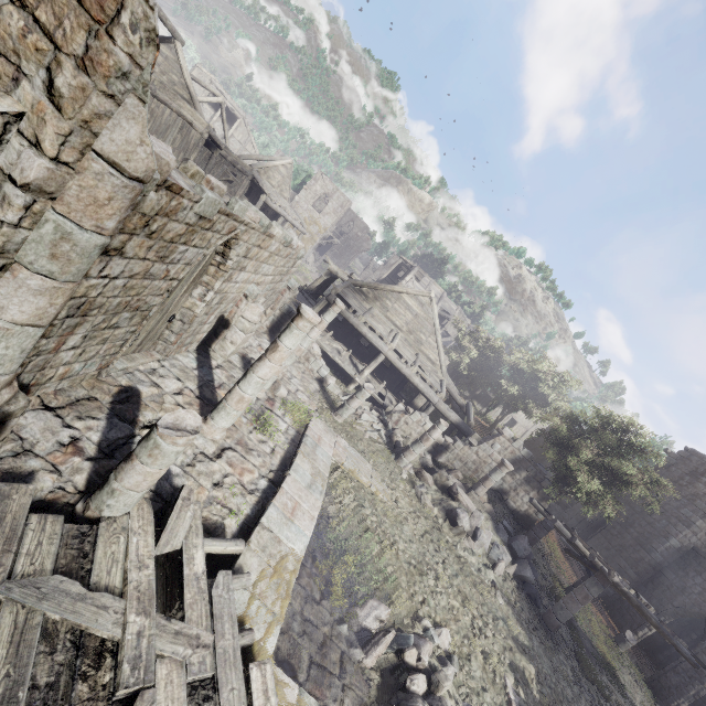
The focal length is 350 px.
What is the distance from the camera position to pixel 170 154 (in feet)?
14.8

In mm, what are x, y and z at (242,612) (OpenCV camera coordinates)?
(-1767, 4140, 5625)

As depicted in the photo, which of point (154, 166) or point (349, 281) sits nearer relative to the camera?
point (154, 166)

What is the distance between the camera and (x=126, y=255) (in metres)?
5.28

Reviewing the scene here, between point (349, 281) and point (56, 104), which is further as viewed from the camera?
point (349, 281)

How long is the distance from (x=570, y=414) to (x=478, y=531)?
37.2ft

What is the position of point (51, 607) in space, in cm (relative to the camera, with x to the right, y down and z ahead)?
(-338, 285, 396)

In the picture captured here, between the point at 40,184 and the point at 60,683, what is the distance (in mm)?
4892

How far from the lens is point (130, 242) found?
16.8 ft

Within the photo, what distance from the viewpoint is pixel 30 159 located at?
9.45ft

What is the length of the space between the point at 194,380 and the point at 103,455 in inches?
155

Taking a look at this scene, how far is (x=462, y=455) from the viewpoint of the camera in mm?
18484

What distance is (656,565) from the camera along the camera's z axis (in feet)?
65.6

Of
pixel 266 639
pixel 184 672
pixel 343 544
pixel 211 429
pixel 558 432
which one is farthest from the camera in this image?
pixel 558 432

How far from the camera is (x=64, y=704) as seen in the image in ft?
11.6

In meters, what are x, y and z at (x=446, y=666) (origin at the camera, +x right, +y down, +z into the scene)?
(2.28, 7.68, 8.63)

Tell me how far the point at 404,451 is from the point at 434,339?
28.0 ft

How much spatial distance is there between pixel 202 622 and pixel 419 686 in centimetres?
535

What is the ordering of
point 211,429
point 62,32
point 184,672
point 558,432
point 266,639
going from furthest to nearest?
point 558,432, point 211,429, point 266,639, point 184,672, point 62,32

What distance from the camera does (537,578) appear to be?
50.3 feet

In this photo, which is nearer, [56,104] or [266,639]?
[56,104]

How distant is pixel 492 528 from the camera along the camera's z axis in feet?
49.1

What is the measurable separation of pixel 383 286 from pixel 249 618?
1850cm
